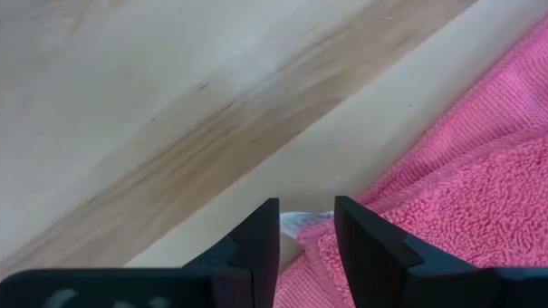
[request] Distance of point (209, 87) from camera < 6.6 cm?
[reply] no
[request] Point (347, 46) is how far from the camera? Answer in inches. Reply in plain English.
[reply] Looking through the camera, point (347, 46) is about 4.9 in away.
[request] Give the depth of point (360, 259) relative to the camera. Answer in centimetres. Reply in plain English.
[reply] The estimated depth of point (360, 259) from the camera is 7.9 cm.
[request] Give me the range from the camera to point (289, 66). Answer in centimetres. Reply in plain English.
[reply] Point (289, 66) appears at a camera distance of 12.5 cm.
